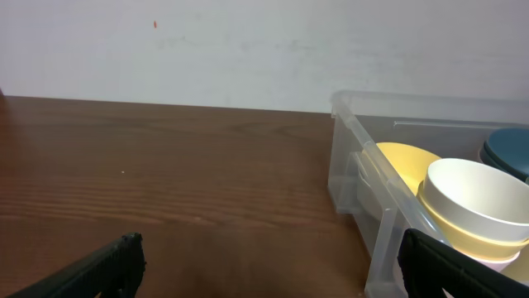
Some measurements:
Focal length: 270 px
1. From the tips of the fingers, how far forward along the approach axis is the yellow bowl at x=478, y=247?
around 2.5 in
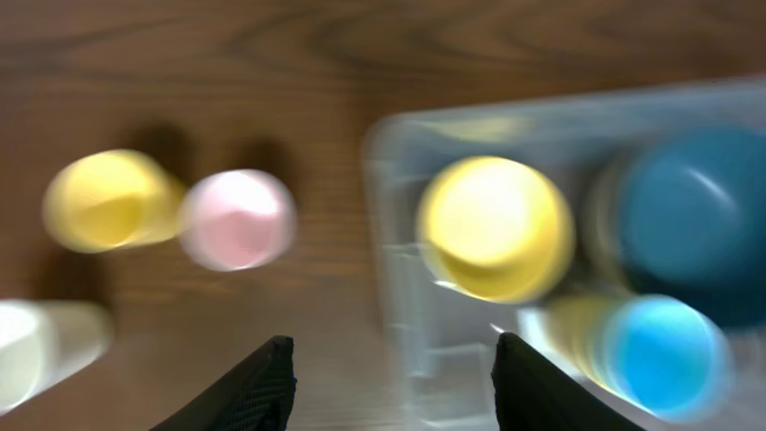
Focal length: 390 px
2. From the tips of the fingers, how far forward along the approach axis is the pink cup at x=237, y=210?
around 8.8 in
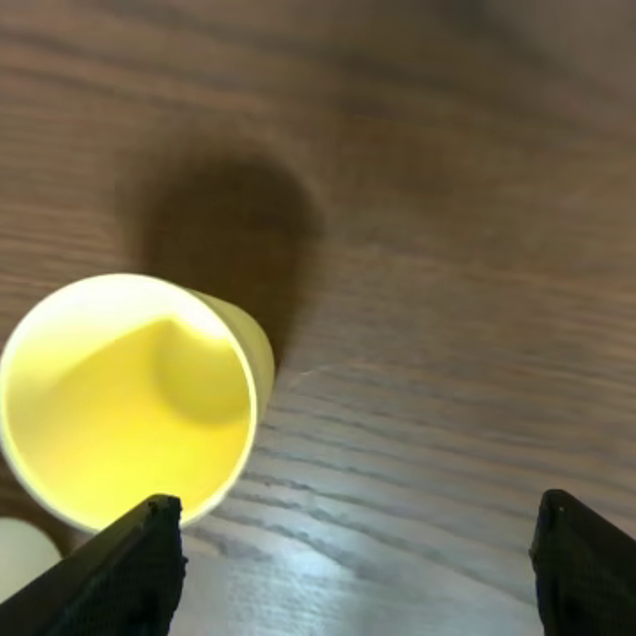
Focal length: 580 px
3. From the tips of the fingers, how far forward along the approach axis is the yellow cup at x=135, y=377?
around 5.2 in
